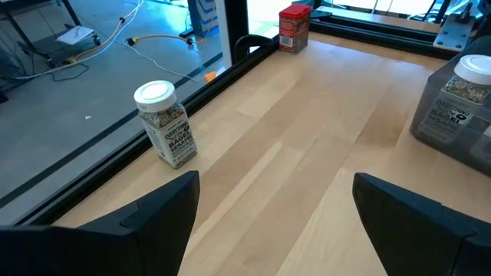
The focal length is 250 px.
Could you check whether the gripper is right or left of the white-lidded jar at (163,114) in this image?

Right

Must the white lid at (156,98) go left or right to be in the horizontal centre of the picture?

Right

